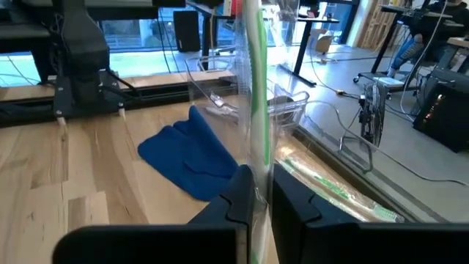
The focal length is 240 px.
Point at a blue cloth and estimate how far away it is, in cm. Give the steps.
Pixel: (185, 152)
Edges: (167, 178), (218, 140)
Span in the image = sqrt((218 - 167)^2 + (178 - 140)^2) = 64 px
True span: about 11.1 cm
Distance = focal length * true span / span in the image = 240 * 11.1 / 64 = 41.6 cm
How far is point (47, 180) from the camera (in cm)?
33.8
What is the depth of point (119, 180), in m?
0.355
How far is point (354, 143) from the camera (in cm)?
209.4
